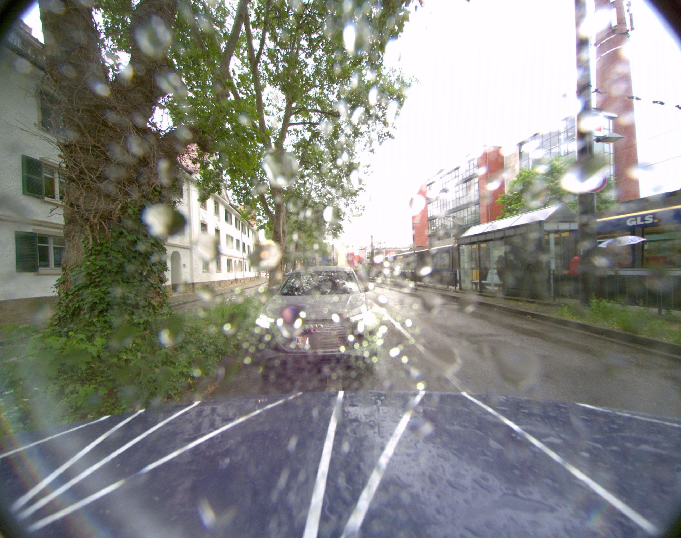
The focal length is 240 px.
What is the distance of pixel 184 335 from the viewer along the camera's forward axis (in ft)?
12.1

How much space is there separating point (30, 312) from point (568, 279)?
65.2 ft

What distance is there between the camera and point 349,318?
337 centimetres

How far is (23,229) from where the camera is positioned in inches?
355

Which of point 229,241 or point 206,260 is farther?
point 229,241

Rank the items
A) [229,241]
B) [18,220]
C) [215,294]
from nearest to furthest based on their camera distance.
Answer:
[18,220] < [215,294] < [229,241]

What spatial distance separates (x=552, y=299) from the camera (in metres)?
7.39

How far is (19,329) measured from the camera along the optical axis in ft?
26.7

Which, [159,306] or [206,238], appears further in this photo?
[206,238]

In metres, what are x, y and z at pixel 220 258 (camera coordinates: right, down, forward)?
(-13.20, -1.39, 25.94)

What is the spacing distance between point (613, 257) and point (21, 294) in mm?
20088

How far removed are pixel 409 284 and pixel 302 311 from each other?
603 inches

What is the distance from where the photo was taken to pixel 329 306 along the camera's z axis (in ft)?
12.7

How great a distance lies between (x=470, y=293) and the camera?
1104cm

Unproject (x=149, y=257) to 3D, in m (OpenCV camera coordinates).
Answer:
(-2.69, -0.20, 3.34)

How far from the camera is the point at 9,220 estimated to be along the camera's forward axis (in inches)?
338

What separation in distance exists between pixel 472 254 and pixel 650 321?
265 inches

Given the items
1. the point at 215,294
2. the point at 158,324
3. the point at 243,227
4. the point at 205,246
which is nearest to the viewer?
the point at 158,324

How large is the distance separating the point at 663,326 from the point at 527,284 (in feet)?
11.0

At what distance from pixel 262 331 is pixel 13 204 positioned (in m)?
12.7

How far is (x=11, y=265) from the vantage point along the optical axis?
8.66 meters

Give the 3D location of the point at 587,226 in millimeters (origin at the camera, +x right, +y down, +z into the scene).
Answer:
(8893, -1640, 8673)
